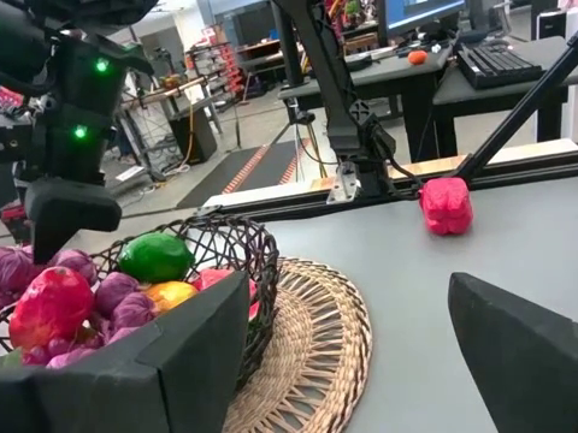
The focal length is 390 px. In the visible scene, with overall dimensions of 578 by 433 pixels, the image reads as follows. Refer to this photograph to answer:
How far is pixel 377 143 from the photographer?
2.018ft

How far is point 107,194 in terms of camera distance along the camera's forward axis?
32.9cm

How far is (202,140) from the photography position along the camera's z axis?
170.16 inches

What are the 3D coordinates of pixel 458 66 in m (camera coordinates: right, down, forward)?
(0.514, -0.454, 1.147)

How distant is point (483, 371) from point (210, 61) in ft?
16.143

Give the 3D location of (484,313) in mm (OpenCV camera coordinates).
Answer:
(44, 22, 84)

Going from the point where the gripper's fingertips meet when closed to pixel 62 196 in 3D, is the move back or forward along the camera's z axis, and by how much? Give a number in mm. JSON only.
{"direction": "forward", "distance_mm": 188}

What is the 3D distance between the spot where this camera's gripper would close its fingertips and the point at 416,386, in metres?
0.281

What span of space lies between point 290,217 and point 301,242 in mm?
96

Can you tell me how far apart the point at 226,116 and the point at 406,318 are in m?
4.984

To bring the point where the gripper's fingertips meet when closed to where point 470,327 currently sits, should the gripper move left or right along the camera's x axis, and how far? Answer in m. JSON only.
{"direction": "right", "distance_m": 0.026}

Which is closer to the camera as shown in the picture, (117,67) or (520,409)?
(520,409)

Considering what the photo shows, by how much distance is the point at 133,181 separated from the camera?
4017 millimetres

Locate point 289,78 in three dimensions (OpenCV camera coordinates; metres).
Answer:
(0.004, -0.405, 1.150)

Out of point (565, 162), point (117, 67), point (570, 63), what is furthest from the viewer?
point (565, 162)

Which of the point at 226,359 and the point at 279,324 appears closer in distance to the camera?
the point at 226,359

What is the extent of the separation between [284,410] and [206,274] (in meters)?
0.179

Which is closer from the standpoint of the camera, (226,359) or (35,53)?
(226,359)

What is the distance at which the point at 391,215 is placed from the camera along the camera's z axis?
2.015 feet

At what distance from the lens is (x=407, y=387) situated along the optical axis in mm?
339

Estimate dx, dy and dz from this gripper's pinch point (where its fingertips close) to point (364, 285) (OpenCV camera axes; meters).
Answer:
(0.078, 0.067, 0.376)

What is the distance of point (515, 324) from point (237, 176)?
11.760ft

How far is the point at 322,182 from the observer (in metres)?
0.793

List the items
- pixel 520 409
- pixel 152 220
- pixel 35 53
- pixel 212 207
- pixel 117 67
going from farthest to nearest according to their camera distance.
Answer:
pixel 152 220 → pixel 212 207 → pixel 117 67 → pixel 35 53 → pixel 520 409

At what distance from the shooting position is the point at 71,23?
1.055 feet

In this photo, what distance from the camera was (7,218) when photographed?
342.9 cm

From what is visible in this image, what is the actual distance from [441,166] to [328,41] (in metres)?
0.329
